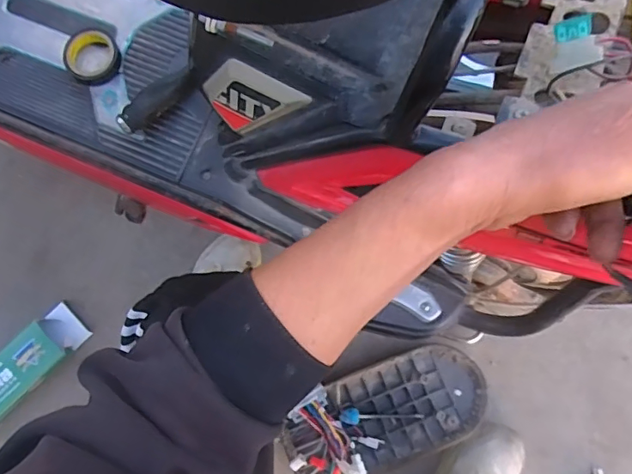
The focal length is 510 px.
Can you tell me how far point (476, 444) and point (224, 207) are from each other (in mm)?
541

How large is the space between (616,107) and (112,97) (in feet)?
1.582

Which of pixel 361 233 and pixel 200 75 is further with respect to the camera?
pixel 200 75

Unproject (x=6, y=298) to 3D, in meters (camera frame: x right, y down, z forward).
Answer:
(-0.536, 0.106, 0.817)

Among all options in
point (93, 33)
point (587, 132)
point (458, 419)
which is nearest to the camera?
point (587, 132)

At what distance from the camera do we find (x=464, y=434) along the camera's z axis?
2.625 ft

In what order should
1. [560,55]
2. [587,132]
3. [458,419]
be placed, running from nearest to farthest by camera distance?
1. [587,132]
2. [560,55]
3. [458,419]

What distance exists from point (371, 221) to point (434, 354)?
607 millimetres

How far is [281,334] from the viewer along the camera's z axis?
0.274m

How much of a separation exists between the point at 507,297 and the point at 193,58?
0.454 metres

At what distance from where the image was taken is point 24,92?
55.2 cm

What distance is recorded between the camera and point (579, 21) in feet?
1.061

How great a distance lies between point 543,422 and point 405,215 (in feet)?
2.428

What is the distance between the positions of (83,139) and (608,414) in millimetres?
872

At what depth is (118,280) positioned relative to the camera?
0.852 metres

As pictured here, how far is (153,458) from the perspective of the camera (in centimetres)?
24.9

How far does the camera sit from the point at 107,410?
26.3cm

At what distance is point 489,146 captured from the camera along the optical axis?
251mm

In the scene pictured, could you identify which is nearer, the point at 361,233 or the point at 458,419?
the point at 361,233

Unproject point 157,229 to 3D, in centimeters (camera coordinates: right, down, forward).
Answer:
(-28.3, -1.3, 87.6)

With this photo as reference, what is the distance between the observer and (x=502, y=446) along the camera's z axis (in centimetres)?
78.8

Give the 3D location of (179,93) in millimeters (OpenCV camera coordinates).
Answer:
(-149, -157, 541)

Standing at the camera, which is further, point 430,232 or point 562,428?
point 562,428
